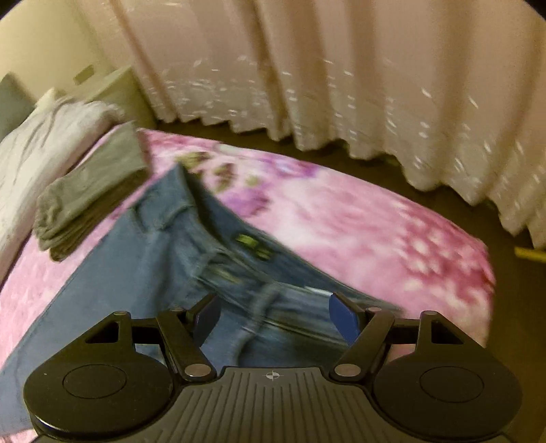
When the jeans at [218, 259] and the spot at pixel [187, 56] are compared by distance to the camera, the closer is the jeans at [218, 259].
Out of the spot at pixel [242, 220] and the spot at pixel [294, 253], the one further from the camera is the spot at pixel [242, 220].
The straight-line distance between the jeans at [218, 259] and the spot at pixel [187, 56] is 1.12 meters.
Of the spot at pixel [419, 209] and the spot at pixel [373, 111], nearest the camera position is the spot at pixel [419, 209].
